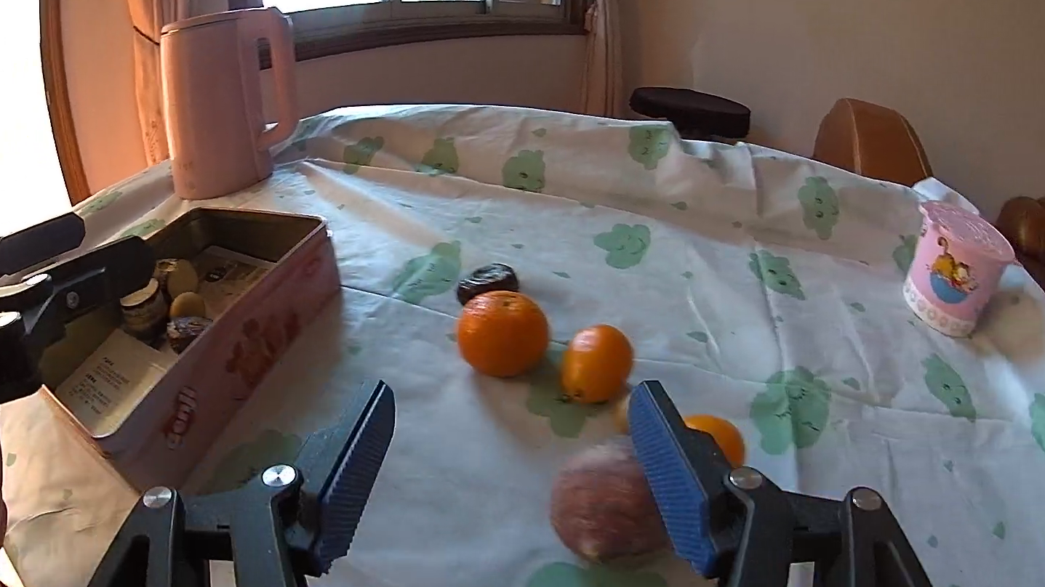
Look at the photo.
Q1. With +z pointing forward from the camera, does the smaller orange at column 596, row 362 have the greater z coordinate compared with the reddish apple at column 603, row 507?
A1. yes

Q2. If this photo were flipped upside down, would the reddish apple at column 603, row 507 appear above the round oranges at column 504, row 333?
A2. yes

